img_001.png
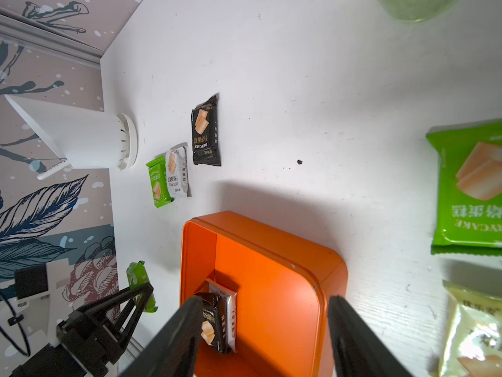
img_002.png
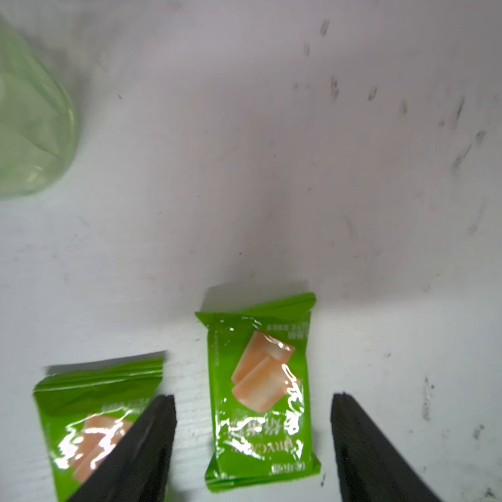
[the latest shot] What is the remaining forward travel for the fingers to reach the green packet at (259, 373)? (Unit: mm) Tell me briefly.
Roughly 22 mm ahead of the tips.
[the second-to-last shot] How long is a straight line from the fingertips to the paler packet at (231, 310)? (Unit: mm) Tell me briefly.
Approximately 211 mm.
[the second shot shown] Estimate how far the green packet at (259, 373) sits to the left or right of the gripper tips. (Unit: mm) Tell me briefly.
Just about 3 mm to the right.
